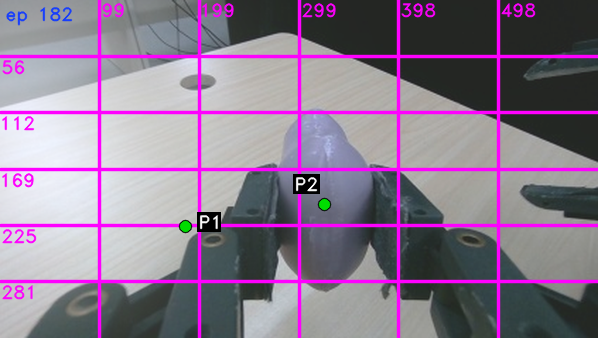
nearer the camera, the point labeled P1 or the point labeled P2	point labeled P2
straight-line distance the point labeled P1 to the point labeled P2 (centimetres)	20.2
